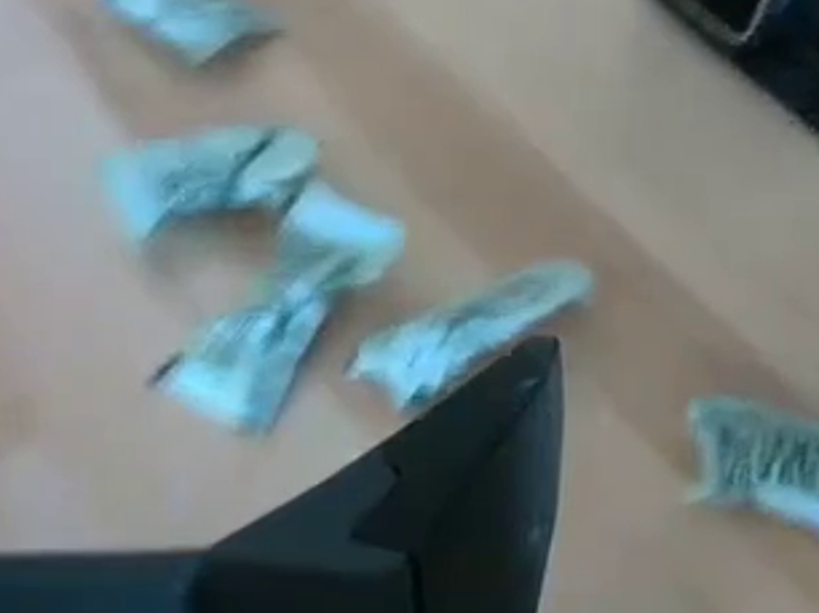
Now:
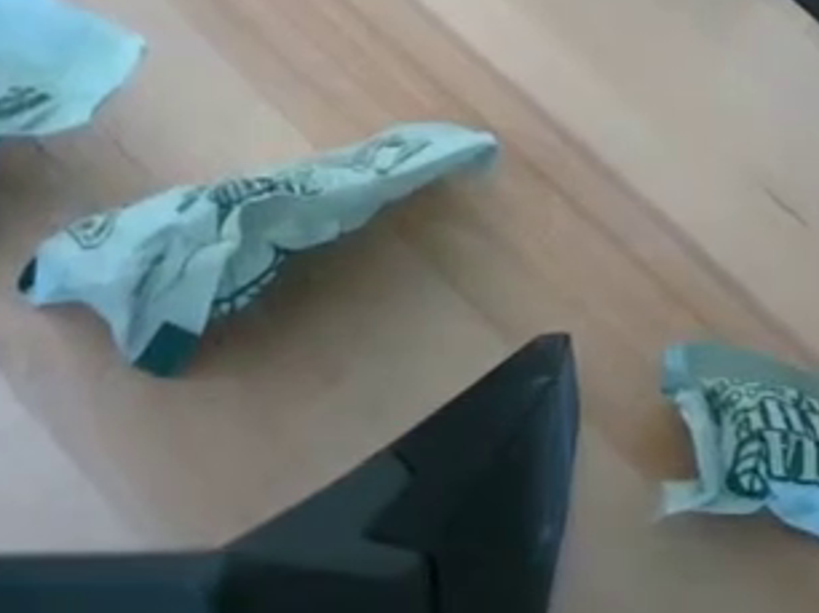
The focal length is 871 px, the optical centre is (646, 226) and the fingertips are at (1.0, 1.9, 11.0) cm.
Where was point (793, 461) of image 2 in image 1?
[764, 472]
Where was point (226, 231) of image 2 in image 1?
[450, 337]
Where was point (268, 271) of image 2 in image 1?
[469, 360]
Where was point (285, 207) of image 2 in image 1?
[481, 322]
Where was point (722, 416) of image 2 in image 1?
[728, 441]
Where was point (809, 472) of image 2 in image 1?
[774, 479]
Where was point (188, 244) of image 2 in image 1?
[430, 346]
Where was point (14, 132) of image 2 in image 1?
[348, 283]
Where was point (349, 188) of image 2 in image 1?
[516, 309]
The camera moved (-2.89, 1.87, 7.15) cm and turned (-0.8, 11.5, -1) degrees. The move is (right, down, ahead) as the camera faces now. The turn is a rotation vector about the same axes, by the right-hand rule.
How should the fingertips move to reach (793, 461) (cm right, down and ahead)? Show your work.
Match in image 1: (764, 472)
Lens distortion: small
Corrected for the turn = (764, 472) rotated by (0.8, -11.5, 1) degrees = (584, 458)
Shift in x = 584 - 793 = -209 px
Pixels from centre = 584 - 646 = -62 px
Depth = (focal length * move right - pixels from centre * move ahead) / shift = (871 * (-2.89) - (-62) * 7.15) / (-209) = (-2517.19 - (-443.3)) / (-209) = -2073.89 / (-209) = 9.9 cm
Right of the camera = (x - centre x) * depth / focal length = (793 - 646) * 9.9 / 871 = 1.7 cm
Down from the camera = (y - centre y) * depth / focal length = (461 - 226) * 9.9 / 871 = 2.7 cm
From the fingertips = (right, down, depth) - fingertips = (1.7, 2.7, 9.9) - (1.0, 1.9, 11.0) = (0.7, 0.8, -1.1) cm
If I closed now, would that point be between the fingertips? yes
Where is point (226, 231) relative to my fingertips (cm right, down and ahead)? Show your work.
Match in image 1: (450, 337)
Lens distortion: small
Corrected for the turn = (450, 337) rotated by (0.8, -11.5, 1) degrees = (253, 327)
Shift in y = 327 - 231 = 96 px
Pixels from centre = 327 - 226 = 101 px
Depth = (focal length * move down - pixels from centre * move ahead) / shift = (871 * 1.87 - 101 * 7.15) / 96 = (1628.77 - 722.15) / 96 = 906.62 / 96 = 9.4 cm
Right of the camera = (x - centre x) * depth / focal length = (226 - 646) * 9.4 / 871 = -4.5 cm
Down from the camera = (y - centre y) * depth / focal length = (231 - 226) * 9.4 / 871 = 0.1 cm
From the fingertips = (right, down, depth) - fingertips = (-4.5, 0.1, 9.4) - (1.0, 1.9, 11.0) = (-5.5, -1.8, -1.6) cm
If I closed now, would that point be between the fingertips? no
